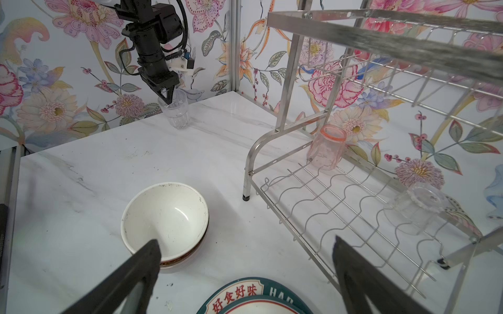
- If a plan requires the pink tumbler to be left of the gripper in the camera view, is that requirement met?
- No.
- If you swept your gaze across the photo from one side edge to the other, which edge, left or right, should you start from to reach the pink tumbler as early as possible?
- Right.
